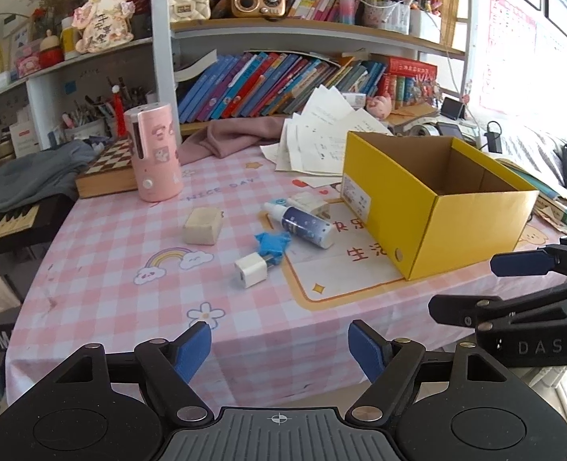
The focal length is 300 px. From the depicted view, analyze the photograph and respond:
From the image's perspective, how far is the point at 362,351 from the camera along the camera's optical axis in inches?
4.46

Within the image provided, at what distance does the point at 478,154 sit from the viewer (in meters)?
0.436

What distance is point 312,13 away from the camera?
68.0 centimetres

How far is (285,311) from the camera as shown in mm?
303

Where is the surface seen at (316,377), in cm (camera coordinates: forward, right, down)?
(35.9, 4.5, 19.4)

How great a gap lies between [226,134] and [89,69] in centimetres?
61.0

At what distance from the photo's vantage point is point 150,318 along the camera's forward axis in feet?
0.940

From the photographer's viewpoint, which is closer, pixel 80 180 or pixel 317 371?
pixel 317 371

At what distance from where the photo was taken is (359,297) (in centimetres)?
32.0

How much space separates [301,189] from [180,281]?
27.8 centimetres

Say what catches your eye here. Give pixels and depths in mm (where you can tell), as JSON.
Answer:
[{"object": "chessboard box", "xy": [108, 170], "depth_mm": 506}, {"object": "pink cloth", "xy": [240, 136], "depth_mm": 697}, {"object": "keyboard", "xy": [12, 218]}, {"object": "open yellow box", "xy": [432, 218], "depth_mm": 286}, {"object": "small white carton", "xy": [312, 205], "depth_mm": 427}, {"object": "pink cylinder container", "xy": [154, 150], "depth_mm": 443}]

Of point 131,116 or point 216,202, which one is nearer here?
point 131,116

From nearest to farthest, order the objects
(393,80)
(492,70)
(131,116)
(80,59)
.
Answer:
(131,116), (80,59), (393,80), (492,70)

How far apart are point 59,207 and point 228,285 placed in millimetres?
424

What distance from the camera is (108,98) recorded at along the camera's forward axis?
745mm

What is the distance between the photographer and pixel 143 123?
1.347ft

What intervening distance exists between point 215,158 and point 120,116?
298 mm

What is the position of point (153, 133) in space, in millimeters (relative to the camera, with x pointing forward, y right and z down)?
(427, -206, -157)
